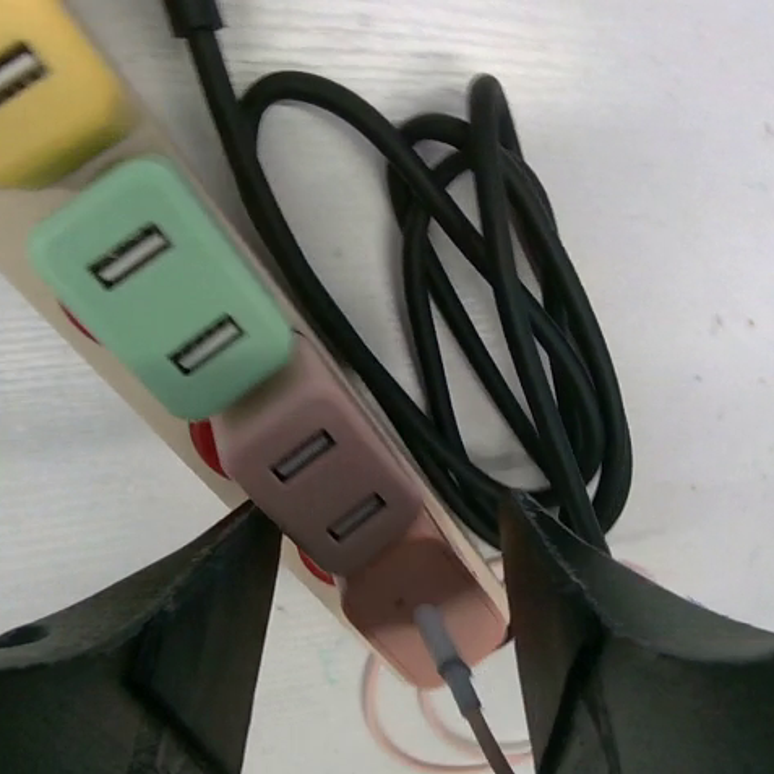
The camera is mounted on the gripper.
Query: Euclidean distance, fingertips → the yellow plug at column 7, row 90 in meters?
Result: 0.104 meters.
